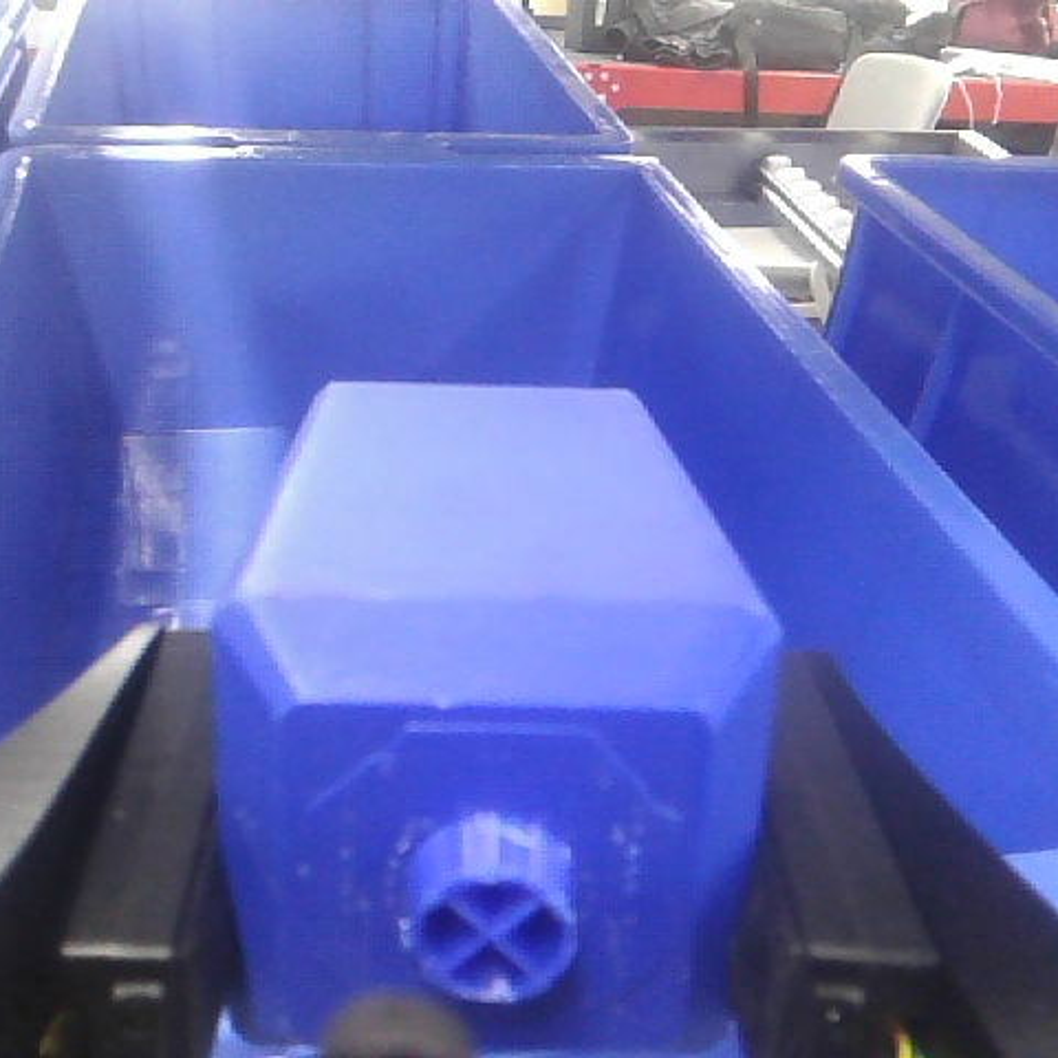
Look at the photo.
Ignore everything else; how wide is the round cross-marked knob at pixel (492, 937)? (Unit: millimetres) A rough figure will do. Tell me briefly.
Around 11 millimetres across.
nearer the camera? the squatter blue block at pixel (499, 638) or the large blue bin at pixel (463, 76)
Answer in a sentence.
The closer one is the squatter blue block.
